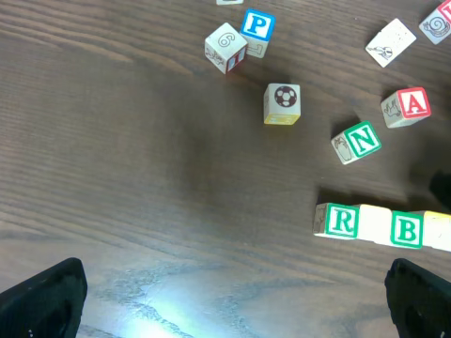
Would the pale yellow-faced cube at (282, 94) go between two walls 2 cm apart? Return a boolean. false
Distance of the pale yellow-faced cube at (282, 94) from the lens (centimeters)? 28.3
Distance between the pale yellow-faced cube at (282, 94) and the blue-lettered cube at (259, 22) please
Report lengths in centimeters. 7.7
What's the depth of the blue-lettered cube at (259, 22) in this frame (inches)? 11.7
